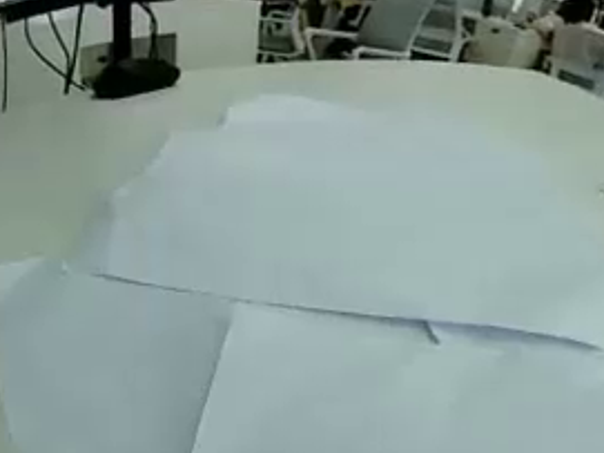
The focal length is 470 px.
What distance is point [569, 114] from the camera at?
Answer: That's 60.2 centimeters.
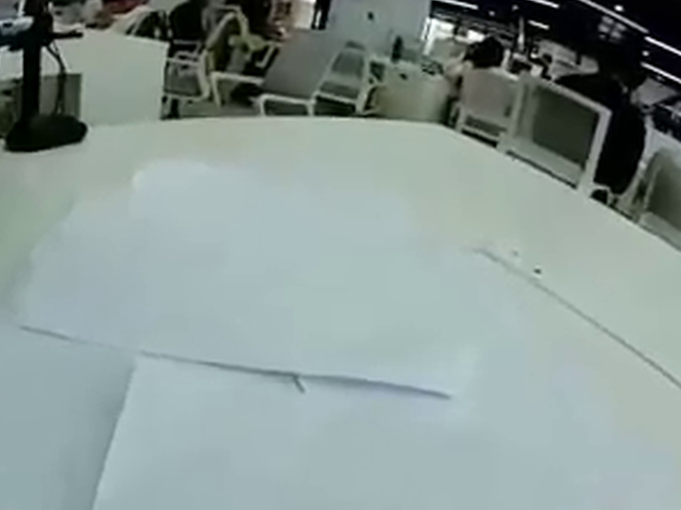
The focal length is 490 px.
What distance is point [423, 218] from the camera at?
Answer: That's 50.5 centimeters.
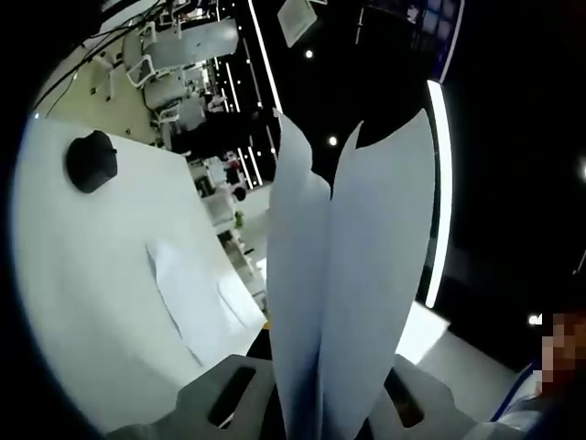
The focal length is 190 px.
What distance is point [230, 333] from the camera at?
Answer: That's 38.7 centimeters.
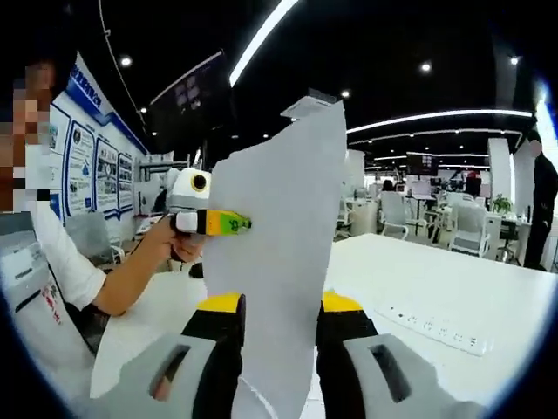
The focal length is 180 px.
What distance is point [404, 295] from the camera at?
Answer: That's 34.8 centimeters.
